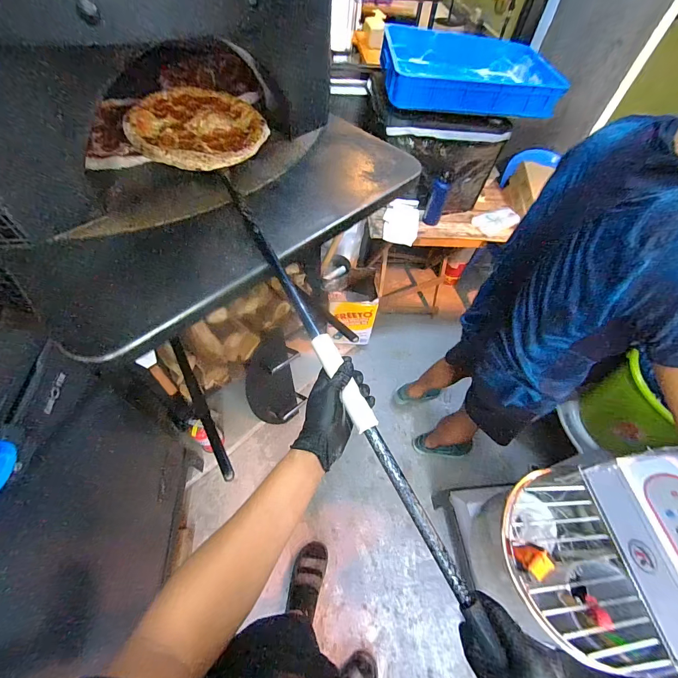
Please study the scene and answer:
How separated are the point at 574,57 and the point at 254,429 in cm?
220.2

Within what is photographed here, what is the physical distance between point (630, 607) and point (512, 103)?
146.6 cm

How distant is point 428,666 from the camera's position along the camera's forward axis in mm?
1156

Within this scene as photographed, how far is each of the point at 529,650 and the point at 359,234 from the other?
1.50 m

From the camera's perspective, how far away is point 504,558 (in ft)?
2.75

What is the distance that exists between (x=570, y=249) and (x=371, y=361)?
4.395 feet

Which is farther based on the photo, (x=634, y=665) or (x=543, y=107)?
(x=543, y=107)

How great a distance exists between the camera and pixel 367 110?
141.1 centimetres

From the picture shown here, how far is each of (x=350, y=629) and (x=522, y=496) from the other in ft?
2.53

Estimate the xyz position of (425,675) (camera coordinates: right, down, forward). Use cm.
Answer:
(29.8, 115.3, 114.6)

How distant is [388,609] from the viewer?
123.5 centimetres

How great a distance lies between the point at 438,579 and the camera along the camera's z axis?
4.191 feet

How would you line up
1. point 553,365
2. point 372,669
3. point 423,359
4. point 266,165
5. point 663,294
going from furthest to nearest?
point 423,359
point 372,669
point 266,165
point 553,365
point 663,294

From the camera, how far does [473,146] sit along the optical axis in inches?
50.02

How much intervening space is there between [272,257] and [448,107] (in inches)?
40.20

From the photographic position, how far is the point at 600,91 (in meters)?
1.47

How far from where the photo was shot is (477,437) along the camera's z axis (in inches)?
62.74

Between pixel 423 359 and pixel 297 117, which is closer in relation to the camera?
pixel 297 117

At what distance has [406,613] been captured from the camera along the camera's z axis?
48.54 inches

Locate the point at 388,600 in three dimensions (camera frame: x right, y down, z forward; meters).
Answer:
(0.184, 0.977, 1.250)

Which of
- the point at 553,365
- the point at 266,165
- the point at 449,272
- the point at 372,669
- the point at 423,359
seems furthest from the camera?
the point at 449,272

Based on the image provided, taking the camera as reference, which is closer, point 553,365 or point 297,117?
point 553,365

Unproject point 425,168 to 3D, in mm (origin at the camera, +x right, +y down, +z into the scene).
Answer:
(340, -667, 1307)
